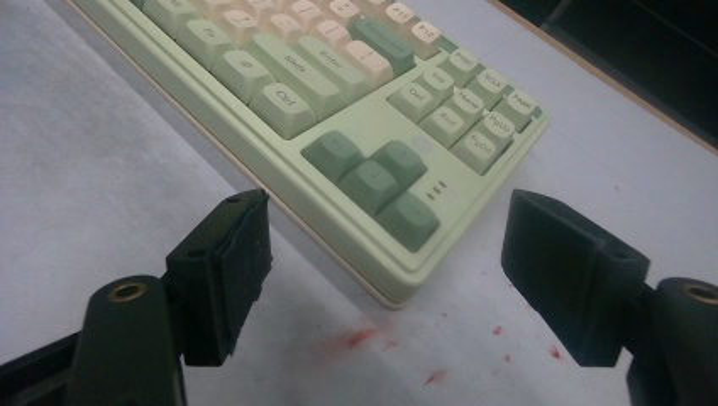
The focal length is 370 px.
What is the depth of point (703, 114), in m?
1.24
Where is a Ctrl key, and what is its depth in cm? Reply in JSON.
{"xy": [278, 105], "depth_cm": 14.3}
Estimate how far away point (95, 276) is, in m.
0.11
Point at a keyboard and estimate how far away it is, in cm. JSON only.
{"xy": [354, 110], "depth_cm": 16.4}
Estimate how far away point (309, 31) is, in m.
0.18
